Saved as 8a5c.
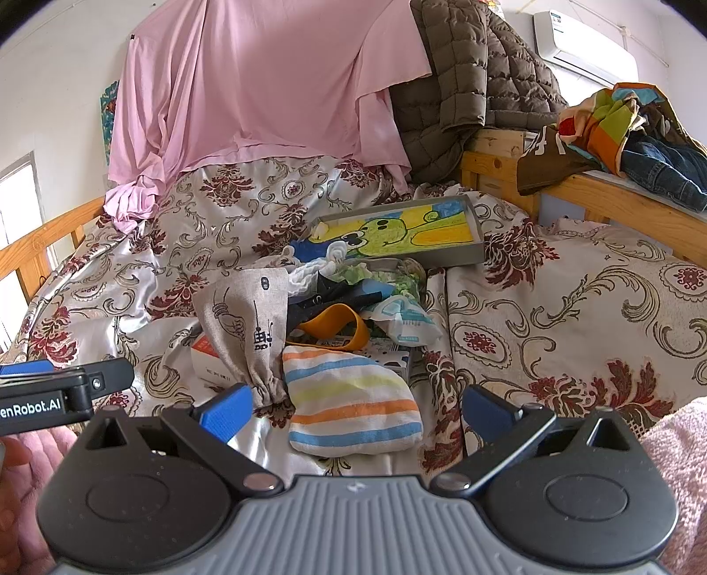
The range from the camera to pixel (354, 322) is 37.9 cm.
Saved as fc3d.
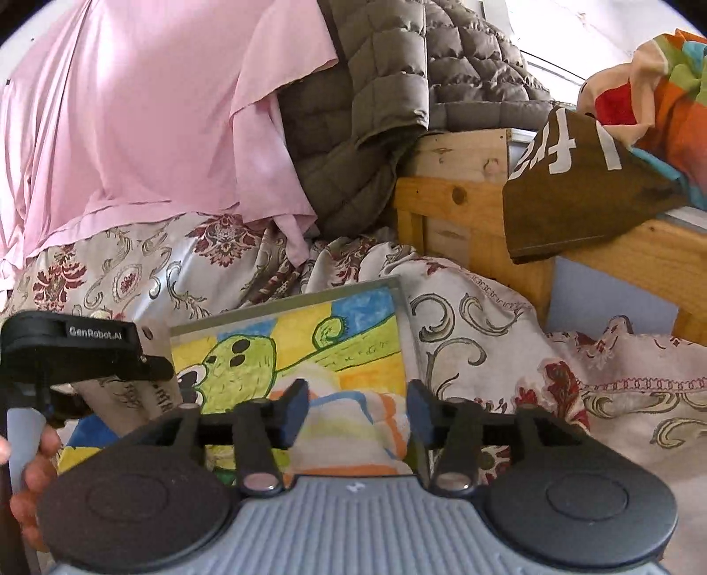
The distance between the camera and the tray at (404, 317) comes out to 30.0 cm.
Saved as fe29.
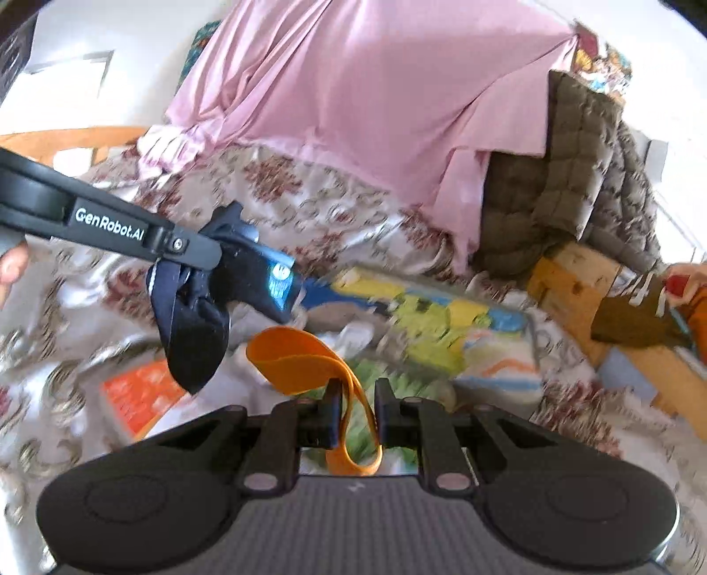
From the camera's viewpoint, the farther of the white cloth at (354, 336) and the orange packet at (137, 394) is the white cloth.
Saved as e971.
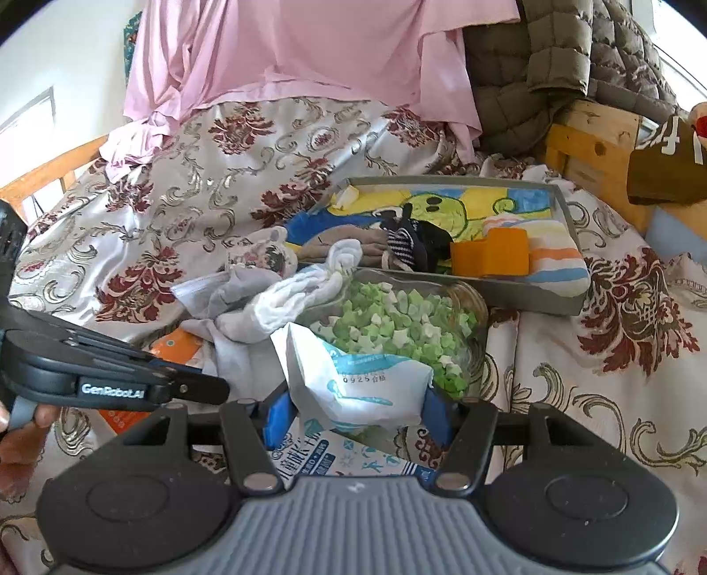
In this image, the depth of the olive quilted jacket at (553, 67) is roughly 38.8 cm.
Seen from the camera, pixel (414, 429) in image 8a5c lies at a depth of 26.2 cm.
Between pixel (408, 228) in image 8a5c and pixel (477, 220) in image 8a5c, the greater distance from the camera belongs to pixel (408, 228) in image 8a5c.
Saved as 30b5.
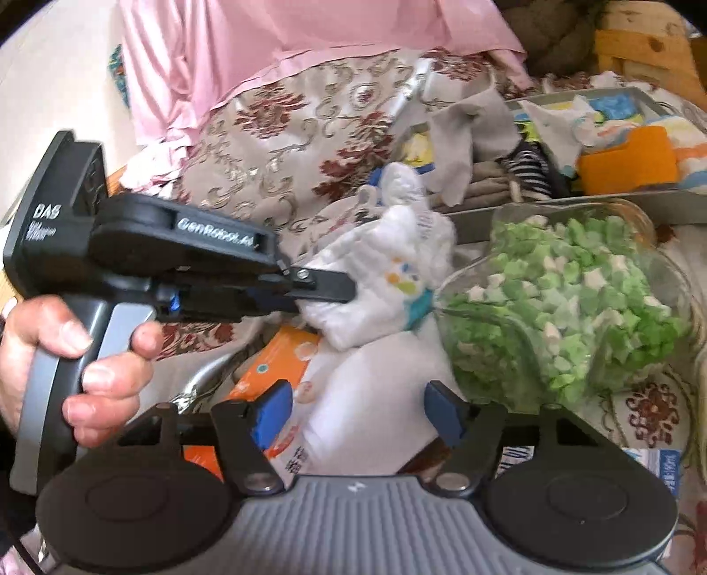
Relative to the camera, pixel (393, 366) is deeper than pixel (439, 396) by 4.7 cm.
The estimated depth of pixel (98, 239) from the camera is 9.8 cm.
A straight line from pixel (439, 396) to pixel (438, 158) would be 21.3 cm long.
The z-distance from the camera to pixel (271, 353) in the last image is 19.2 cm.
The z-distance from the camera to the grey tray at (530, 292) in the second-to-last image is 25.9 cm.
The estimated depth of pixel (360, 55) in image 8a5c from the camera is 94.7 cm.
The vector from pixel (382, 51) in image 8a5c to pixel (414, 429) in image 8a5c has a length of 104.0 cm.
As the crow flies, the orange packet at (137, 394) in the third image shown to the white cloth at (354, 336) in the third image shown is 19.9 cm.
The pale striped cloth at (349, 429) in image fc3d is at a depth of 15.1 cm.
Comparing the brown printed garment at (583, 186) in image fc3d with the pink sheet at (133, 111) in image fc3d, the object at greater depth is the pink sheet.
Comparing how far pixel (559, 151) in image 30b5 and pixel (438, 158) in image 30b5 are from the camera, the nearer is pixel (559, 151) in image 30b5.
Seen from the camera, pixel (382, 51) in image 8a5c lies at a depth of 79.0 cm.
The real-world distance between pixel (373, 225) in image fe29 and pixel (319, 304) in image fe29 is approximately 26.8 cm.
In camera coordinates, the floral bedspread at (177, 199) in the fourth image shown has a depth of 49.9 cm.
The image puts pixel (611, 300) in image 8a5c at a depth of 28.0 cm.
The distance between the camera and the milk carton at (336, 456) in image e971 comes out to 19.3 cm.
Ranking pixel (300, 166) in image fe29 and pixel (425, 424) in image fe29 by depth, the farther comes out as pixel (300, 166) in image fe29.
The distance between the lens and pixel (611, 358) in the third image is 42.4 cm.
